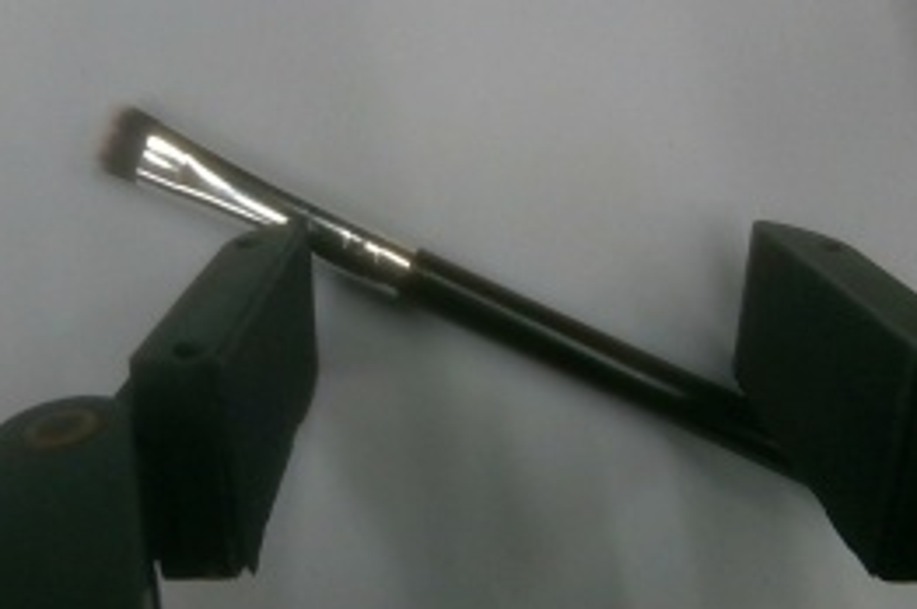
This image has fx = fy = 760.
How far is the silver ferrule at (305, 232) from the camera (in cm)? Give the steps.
True size: about 4.3 cm
Endpoints: (141, 148), (400, 281)
Size in pixels = sqrt((400 - 141)^2 + (281 - 148)^2) = 291 px
Distance from the camera = focal length * true size / size in pixels = 760 * 4.3 / 291 = 11.2 cm
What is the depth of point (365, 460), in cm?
10.9
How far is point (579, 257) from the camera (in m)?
0.113
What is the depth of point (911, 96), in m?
0.115
